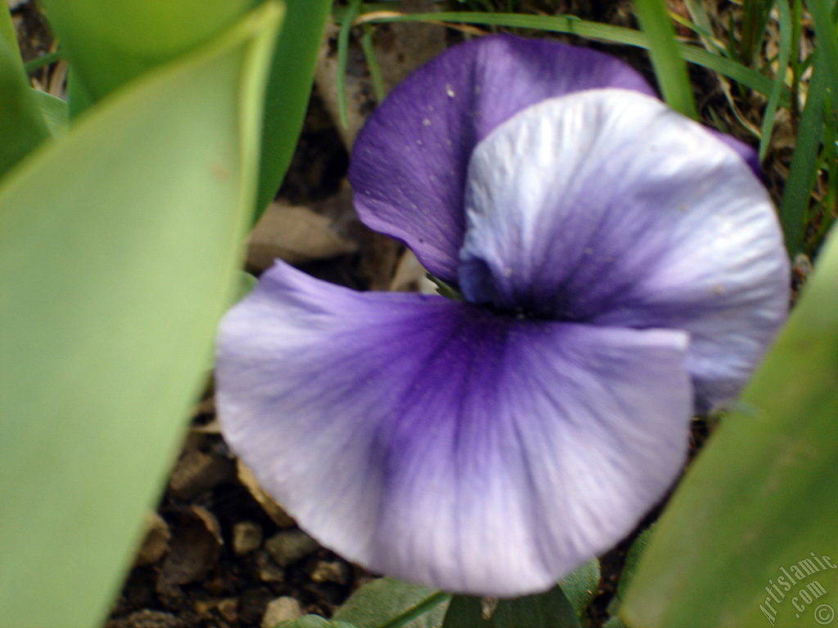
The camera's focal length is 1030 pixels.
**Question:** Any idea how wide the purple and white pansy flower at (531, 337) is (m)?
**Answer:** Approximately 0.051 m.

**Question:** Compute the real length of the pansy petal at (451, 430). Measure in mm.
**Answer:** It measures roughly 42 mm.

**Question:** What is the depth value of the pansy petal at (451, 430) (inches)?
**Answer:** Roughly 3.7 in from the viewpoint.

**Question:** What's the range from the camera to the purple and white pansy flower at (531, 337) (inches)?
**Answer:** Approximately 3.8 in.

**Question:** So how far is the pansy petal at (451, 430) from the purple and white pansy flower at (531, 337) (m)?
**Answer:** 0.012 m or so.

